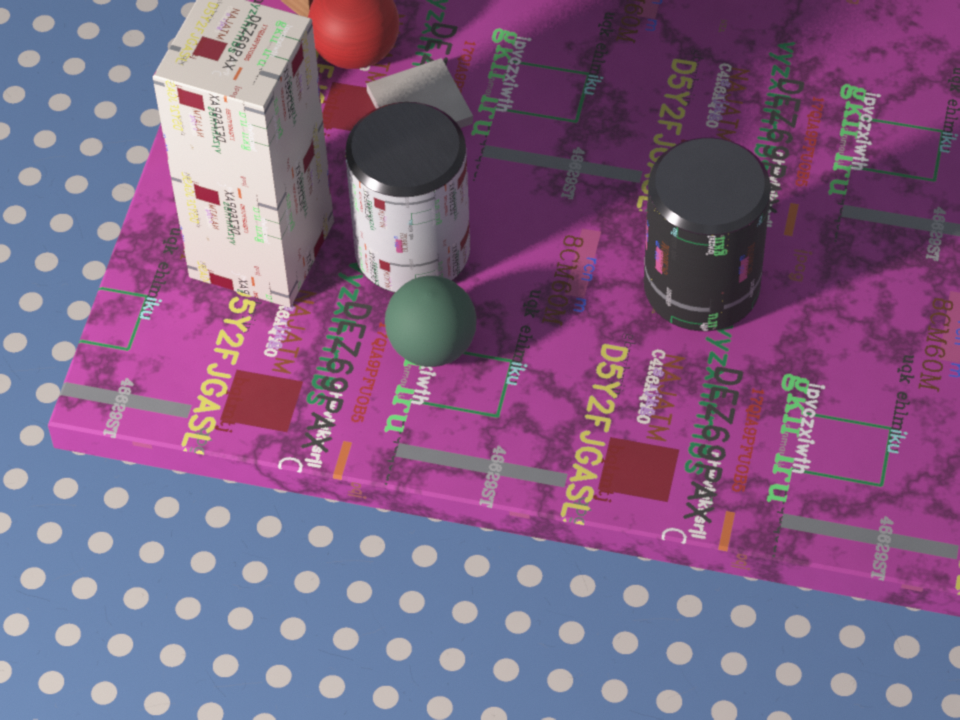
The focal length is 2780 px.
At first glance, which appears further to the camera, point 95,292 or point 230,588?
point 95,292

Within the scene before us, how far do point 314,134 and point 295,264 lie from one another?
90 mm

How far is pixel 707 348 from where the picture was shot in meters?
1.75

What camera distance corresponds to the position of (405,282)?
5.765 ft

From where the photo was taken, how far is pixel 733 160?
5.539 ft

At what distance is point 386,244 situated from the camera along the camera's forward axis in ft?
5.67

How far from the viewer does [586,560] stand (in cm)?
264.6

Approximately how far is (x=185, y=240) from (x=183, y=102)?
14.3 cm

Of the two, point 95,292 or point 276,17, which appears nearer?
point 276,17

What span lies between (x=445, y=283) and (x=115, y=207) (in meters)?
1.24

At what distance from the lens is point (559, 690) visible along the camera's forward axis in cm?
257.0

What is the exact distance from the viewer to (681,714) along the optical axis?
255.3cm

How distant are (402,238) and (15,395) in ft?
3.71

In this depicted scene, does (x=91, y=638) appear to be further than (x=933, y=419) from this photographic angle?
Yes

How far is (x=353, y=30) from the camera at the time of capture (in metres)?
1.83

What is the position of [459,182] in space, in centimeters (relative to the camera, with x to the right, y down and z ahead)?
(-1.3, -10.9, 170.4)

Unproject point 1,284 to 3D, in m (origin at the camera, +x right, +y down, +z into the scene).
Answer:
(-0.489, -0.077, 2.843)

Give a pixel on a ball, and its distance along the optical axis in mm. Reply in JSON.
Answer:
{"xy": [430, 321], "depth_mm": 1698}
